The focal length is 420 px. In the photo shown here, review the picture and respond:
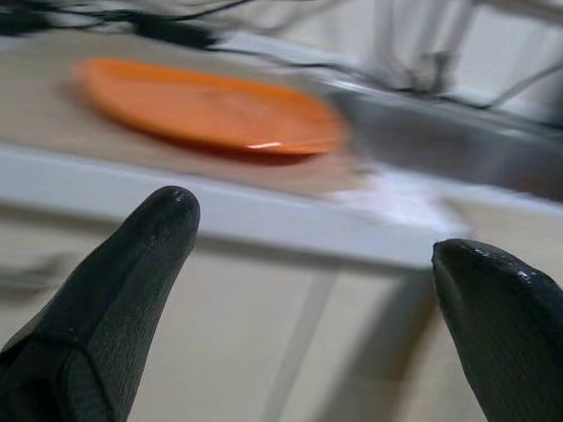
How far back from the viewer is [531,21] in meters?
0.787

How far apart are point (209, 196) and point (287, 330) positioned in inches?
5.85

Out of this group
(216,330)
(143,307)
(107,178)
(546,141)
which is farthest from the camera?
(546,141)

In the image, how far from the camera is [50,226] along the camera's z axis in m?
0.263

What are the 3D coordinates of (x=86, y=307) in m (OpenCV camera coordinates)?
(-0.029, 0.015, 0.061)

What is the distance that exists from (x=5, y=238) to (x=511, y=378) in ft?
0.957

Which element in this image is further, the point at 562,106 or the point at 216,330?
the point at 562,106

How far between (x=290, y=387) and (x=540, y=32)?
0.817 m

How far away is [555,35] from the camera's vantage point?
80.4 cm

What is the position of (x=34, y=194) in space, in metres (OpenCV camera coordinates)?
(-0.147, -0.010, 0.237)

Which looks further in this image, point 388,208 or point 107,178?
point 388,208

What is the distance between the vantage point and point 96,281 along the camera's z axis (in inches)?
2.55

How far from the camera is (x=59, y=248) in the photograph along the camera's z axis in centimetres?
27.2

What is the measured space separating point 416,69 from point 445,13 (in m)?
0.106

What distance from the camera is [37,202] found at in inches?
9.45

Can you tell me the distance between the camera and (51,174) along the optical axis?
0.233 metres

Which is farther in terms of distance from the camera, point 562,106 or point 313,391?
point 562,106

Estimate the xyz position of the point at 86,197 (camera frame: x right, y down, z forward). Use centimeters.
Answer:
(-11.7, -0.8, 24.2)

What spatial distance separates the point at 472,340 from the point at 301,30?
0.749 metres

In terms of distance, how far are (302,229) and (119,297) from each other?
211 millimetres

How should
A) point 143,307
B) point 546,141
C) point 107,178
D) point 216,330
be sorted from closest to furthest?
point 143,307, point 107,178, point 216,330, point 546,141

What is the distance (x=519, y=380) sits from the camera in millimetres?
71

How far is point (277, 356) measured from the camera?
357mm
